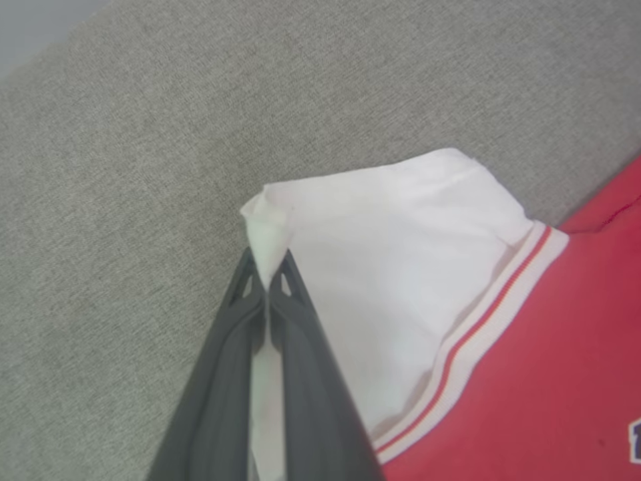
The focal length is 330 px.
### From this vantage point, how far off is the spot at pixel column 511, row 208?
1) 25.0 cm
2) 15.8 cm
2

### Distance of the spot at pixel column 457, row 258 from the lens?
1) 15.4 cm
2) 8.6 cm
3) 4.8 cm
1

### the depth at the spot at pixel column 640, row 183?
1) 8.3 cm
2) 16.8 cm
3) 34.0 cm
2

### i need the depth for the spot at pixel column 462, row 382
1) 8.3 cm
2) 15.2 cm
2

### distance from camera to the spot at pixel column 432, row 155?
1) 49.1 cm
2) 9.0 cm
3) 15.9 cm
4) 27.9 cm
3

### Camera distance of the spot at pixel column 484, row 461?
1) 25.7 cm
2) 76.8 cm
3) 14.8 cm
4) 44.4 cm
3

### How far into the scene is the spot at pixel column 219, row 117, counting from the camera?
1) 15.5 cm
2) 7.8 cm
1

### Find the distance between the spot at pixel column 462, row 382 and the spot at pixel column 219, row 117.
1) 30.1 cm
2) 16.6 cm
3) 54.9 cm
2

